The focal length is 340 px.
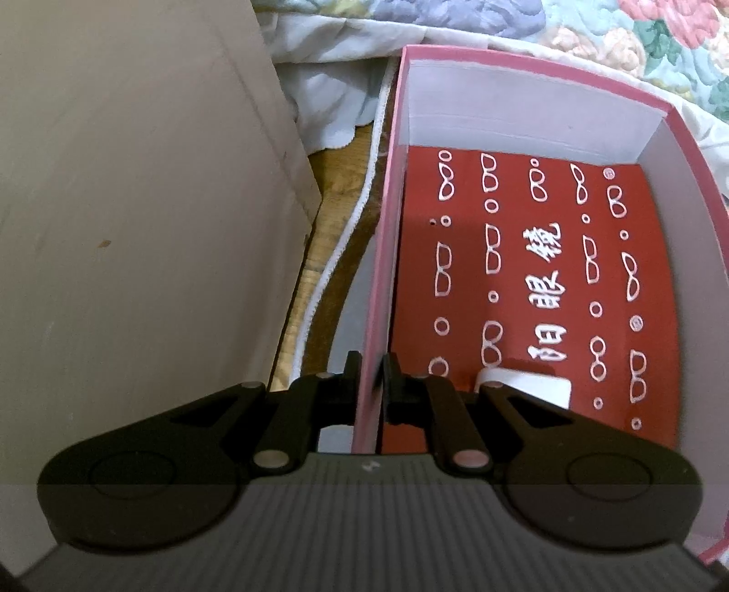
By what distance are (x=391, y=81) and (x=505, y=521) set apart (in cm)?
27.4

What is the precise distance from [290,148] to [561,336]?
18.5 centimetres

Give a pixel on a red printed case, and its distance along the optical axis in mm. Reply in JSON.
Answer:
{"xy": [524, 283], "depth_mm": 191}

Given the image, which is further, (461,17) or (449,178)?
(449,178)

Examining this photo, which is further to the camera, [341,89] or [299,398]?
[341,89]

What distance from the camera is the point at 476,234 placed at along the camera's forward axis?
8.11 inches

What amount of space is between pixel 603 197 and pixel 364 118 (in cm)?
19.8

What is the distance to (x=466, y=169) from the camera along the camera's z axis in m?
0.22

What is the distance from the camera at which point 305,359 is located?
21.7 cm

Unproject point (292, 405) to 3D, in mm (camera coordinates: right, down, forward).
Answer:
(-19, 30, 82)

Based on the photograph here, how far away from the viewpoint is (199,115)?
9.5 cm

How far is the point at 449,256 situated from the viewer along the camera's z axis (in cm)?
20.3

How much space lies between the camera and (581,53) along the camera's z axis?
6.14 inches

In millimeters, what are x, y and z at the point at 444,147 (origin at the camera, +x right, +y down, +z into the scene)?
(55, -99, 224)

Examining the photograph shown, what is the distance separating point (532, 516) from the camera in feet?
0.13

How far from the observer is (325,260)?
0.777 ft

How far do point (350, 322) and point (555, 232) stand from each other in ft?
0.49

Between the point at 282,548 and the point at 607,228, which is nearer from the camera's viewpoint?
the point at 282,548
